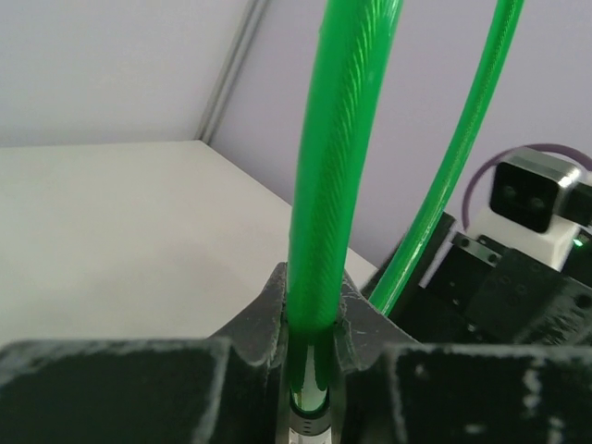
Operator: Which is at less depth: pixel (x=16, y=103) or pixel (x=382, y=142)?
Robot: Pixel (x=16, y=103) is the nearer one.
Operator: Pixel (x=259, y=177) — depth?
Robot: Roughly 870 mm from the viewpoint.
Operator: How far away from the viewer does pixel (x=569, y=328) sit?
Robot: Maybe 192 mm.
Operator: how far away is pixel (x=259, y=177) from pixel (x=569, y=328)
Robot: Best guess: 727 mm.
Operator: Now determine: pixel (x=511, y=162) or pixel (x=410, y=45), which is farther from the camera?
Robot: Pixel (x=410, y=45) is further away.
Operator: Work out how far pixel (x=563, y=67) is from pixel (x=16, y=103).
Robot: I get 787 mm.
